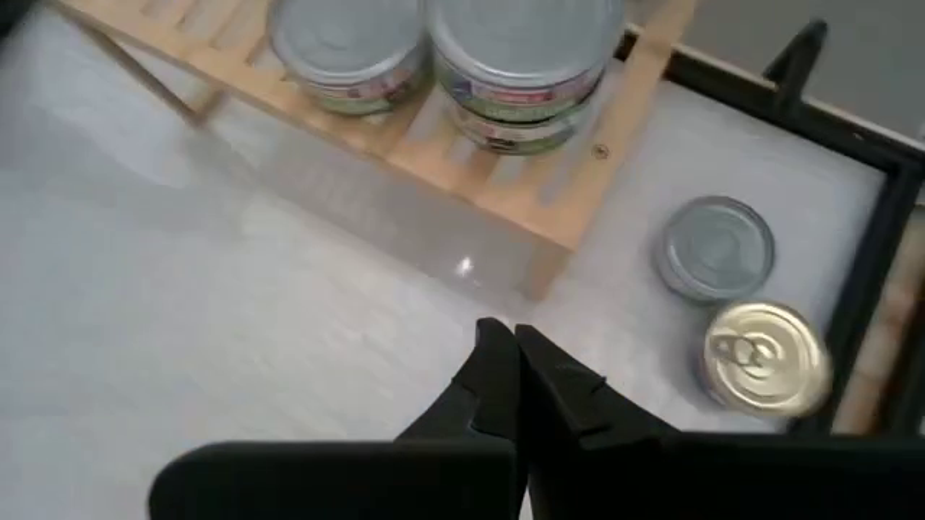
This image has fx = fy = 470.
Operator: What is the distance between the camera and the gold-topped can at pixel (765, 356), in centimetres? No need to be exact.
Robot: 33 centimetres from the camera.
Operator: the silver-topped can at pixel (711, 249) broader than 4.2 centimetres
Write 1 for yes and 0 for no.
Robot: 1
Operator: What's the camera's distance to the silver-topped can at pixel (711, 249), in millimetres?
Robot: Maybe 375 millimetres.
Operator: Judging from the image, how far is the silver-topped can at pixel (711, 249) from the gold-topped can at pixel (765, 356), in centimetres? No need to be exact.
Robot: Around 9 centimetres.
